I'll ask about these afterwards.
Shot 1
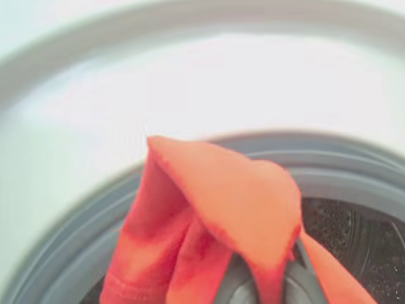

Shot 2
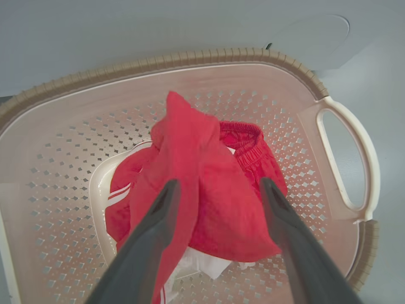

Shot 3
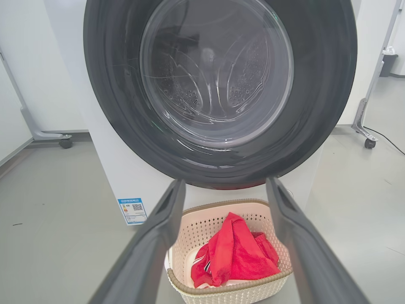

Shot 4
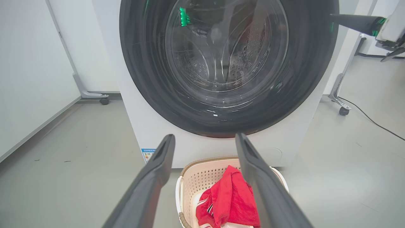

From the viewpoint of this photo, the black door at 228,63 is 0.426 metres away.
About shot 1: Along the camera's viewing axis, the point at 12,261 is 0.138 metres out.
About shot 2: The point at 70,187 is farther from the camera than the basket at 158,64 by 0.066 metres.
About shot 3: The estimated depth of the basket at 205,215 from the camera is 0.540 metres.
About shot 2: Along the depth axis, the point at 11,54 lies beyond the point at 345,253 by 0.028 metres.
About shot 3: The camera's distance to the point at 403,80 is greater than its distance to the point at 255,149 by 1.967 metres.
